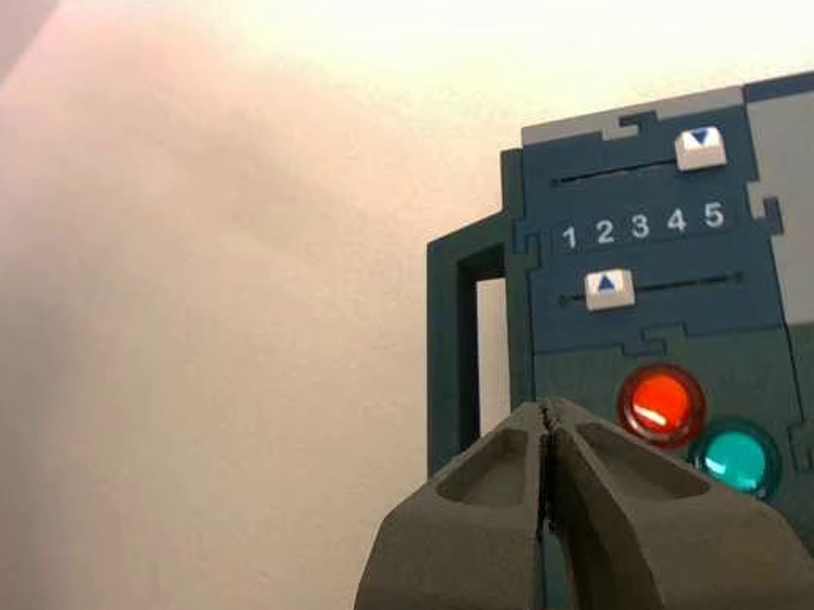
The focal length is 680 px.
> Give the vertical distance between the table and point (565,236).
3.4 inches
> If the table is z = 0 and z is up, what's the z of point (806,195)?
3.3 inches
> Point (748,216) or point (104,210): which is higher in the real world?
Point (748,216)
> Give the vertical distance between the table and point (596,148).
3.4 inches
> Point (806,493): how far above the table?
3.3 inches
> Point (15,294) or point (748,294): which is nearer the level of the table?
Point (15,294)
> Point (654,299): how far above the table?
3.3 inches
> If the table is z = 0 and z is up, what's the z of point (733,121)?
3.4 inches
